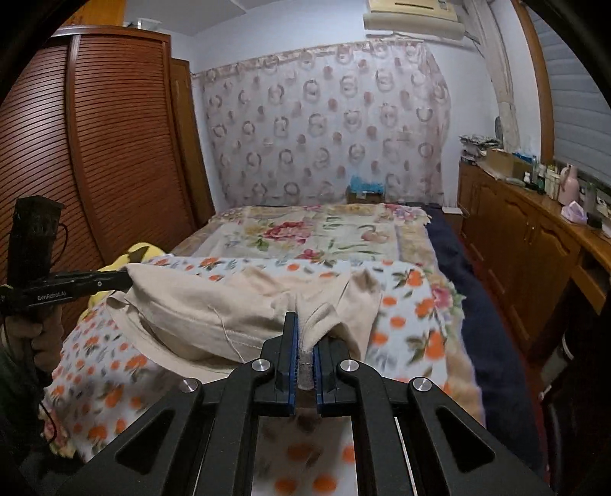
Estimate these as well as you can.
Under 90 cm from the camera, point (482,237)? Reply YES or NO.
NO.
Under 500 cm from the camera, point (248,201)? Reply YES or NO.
YES.
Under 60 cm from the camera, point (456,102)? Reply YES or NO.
NO.
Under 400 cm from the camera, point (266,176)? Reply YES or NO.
YES.
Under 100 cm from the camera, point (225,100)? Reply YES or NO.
NO.
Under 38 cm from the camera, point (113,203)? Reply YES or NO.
NO.
